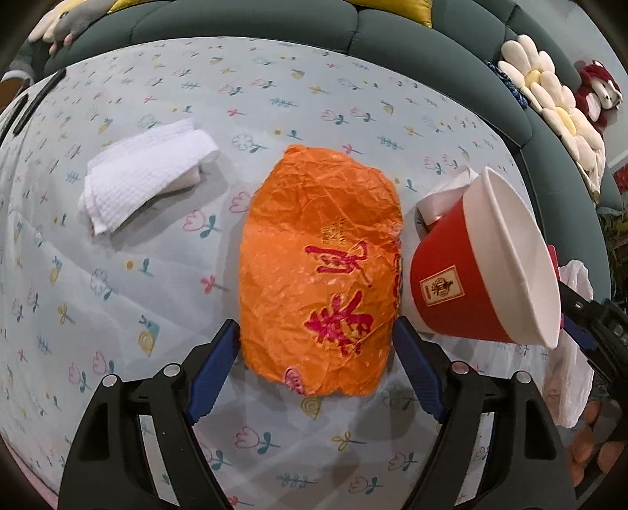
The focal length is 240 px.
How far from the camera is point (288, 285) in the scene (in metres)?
0.111

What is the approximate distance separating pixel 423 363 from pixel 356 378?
0.039 meters

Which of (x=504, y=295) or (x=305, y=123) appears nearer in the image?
(x=504, y=295)

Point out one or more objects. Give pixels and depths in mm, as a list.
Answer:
- crumpled orange plastic wrapper (320, 267): 118 mm
- folded white tissue (145, 177): 113 mm
- flowered tablecloth (157, 294): 114 mm

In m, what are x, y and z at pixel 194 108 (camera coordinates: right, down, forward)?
(-0.102, -0.123, 0.158)

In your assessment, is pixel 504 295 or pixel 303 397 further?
pixel 303 397

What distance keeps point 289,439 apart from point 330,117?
0.234m

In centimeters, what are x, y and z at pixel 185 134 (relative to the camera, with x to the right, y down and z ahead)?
(-9.2, -8.5, 13.7)

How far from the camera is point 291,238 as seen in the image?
12.3cm

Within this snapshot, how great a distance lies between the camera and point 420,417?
12.1 centimetres

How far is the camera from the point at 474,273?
0.083 meters

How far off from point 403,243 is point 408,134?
0.386 ft

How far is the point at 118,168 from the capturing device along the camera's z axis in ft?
0.362

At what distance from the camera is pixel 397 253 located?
0.131m

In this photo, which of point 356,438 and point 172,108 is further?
point 172,108

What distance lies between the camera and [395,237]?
13.1 cm

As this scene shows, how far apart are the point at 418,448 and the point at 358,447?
47 millimetres

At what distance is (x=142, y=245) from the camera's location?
0.393 ft
